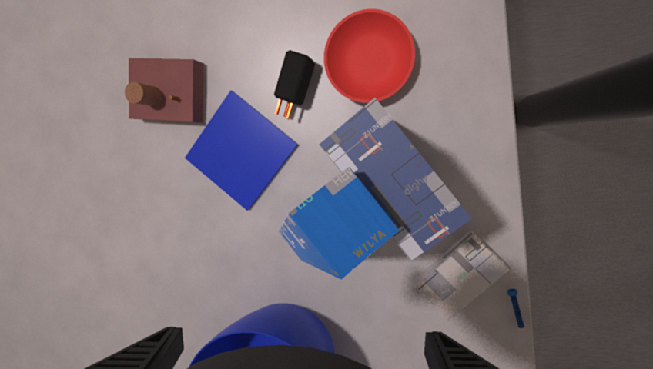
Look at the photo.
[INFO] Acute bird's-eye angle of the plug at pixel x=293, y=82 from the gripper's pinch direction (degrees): 72
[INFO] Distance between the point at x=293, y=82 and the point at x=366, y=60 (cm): 7.8
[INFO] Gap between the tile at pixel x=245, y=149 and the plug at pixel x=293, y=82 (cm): 1.6
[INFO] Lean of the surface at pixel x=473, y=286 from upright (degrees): 90
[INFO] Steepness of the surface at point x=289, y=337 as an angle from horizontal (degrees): 87
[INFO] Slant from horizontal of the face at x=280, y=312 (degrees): 80
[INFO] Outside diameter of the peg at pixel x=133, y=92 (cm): 2.1
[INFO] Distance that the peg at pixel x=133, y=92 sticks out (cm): 3.1
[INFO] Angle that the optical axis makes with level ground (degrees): 77
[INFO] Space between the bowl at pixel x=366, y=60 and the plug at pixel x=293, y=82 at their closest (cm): 1.3
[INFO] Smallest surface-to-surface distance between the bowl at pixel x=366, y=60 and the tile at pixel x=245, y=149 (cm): 7.2
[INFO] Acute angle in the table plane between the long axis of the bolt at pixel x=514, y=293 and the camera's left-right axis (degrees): 74
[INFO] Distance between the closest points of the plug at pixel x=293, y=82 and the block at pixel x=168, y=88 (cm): 9.3
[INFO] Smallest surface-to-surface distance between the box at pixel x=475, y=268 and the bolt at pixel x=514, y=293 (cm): 2.3
